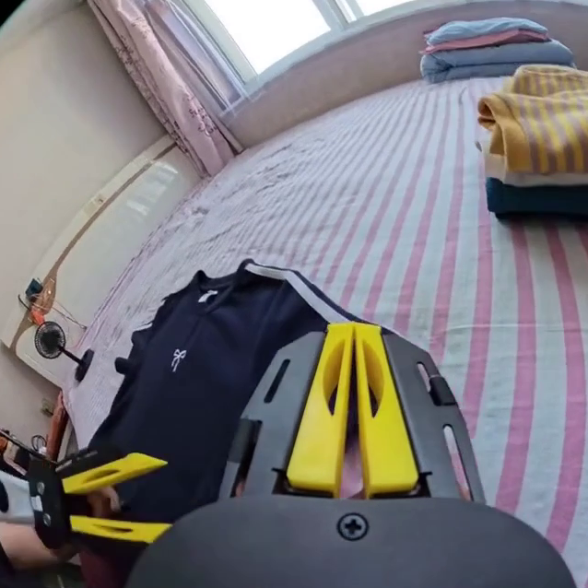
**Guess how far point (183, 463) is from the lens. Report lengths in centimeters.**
Approximately 34.3 centimeters.

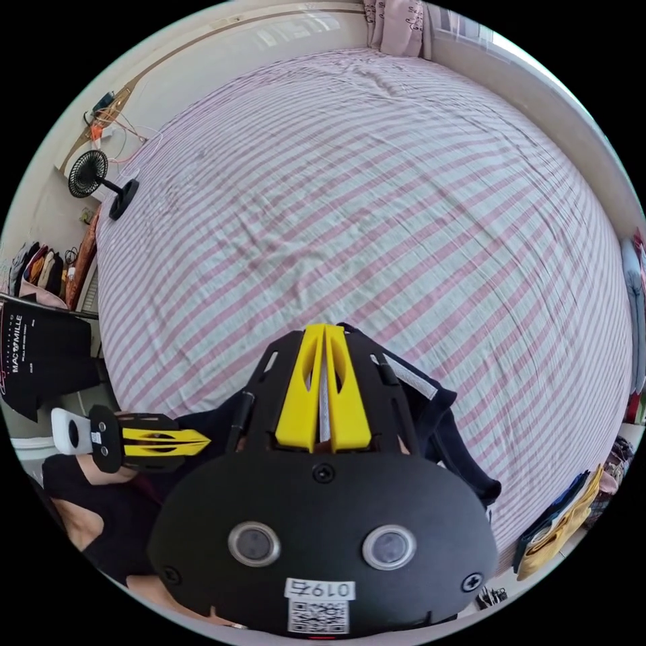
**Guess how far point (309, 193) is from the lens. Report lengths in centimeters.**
Approximately 30.2 centimeters.

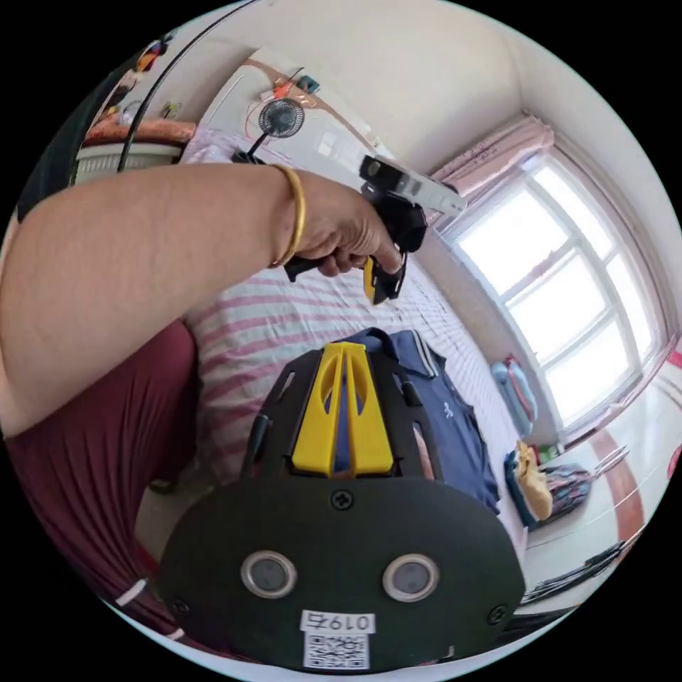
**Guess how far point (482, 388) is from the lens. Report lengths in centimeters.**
Approximately 111.7 centimeters.

